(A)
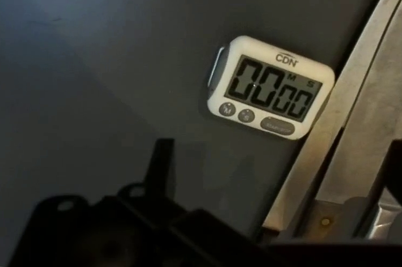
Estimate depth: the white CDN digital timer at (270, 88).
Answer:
Somewhere near 280 mm.
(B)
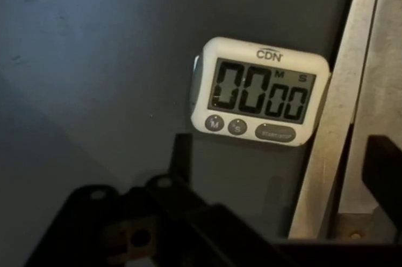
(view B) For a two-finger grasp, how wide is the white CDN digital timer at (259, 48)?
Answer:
Looks like 84 mm.
